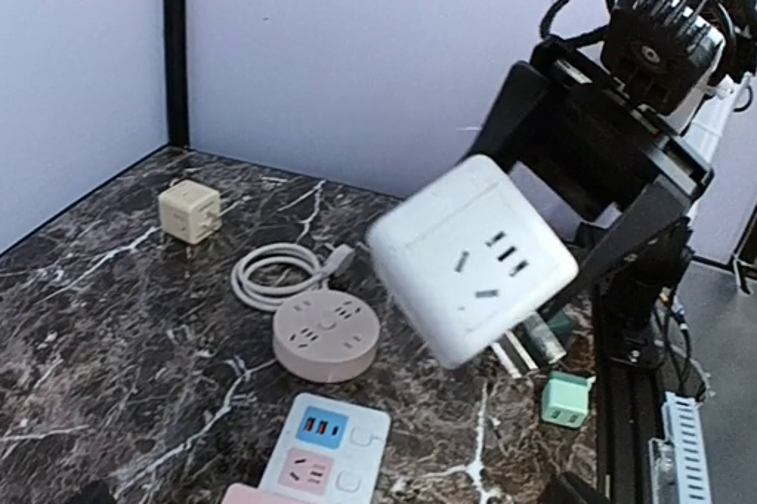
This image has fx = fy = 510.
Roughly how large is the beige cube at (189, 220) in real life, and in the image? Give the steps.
Actual size ≈ 7.9 cm
Edges: (189, 181), (189, 243)
Size in pixels = 243 - 181 = 62 px
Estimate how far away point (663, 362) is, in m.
0.47
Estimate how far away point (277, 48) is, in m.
0.79
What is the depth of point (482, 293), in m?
0.16
